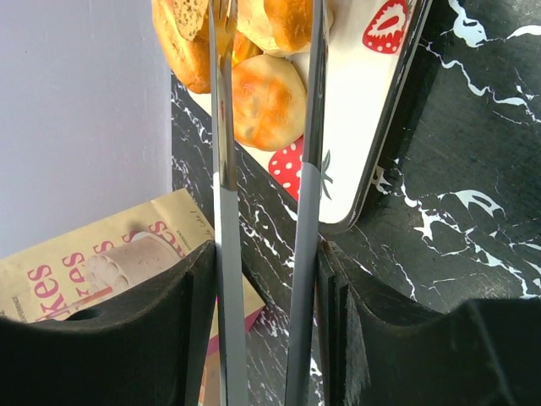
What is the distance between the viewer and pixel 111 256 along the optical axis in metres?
0.464

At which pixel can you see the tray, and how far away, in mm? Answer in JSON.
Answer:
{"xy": [368, 101], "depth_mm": 245}

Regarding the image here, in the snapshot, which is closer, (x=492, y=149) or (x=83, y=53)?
(x=492, y=149)

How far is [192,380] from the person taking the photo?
4.30 inches

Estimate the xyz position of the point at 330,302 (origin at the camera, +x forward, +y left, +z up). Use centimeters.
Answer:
(11.5, -1.9, -3.1)

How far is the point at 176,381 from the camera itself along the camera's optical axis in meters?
0.094

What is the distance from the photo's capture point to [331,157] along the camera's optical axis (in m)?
0.291

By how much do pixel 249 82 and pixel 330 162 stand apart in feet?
0.289

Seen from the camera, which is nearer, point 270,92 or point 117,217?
point 270,92

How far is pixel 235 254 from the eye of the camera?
13.4 cm

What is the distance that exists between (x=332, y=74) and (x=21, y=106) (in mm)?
498

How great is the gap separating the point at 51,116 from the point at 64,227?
231 millimetres

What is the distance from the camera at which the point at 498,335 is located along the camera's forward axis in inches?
1.26

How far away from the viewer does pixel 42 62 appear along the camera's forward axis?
1.725 feet

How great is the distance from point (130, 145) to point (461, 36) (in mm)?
597

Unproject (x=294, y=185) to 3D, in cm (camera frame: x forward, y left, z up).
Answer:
(33.3, -2.2, 1.6)

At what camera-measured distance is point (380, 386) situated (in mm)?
60
